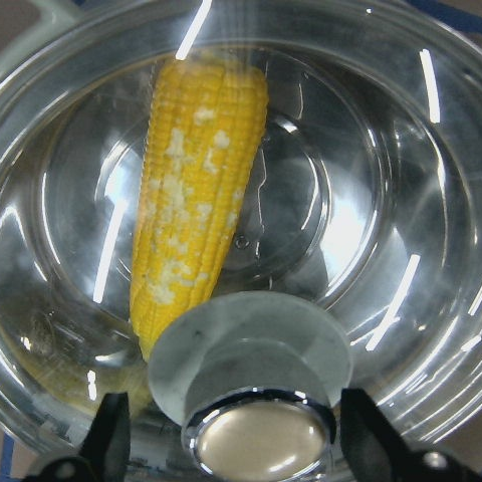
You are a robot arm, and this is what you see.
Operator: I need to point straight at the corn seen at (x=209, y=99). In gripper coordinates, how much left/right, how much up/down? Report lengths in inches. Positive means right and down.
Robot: [-0.3, -4.4]
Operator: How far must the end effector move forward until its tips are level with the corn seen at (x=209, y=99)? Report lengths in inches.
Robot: 1.4
